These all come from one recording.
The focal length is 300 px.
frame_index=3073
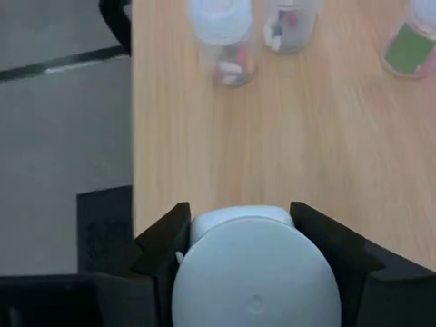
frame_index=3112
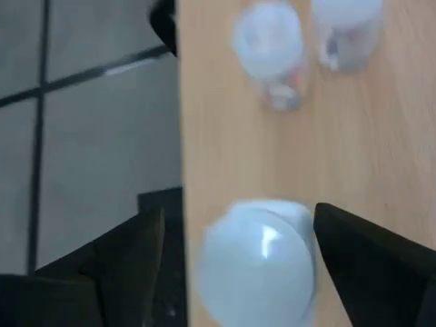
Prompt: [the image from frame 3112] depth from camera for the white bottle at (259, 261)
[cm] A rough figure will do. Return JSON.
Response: {"result_cm": 9}

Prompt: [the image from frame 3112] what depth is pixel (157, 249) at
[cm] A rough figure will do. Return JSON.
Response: {"result_cm": 9}

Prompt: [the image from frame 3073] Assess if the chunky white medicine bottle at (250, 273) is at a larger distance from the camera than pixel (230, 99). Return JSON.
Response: {"result": false}

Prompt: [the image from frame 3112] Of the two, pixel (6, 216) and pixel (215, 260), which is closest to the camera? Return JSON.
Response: {"result": "pixel (215, 260)"}

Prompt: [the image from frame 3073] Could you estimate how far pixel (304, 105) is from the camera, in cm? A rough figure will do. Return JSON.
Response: {"result_cm": 18}

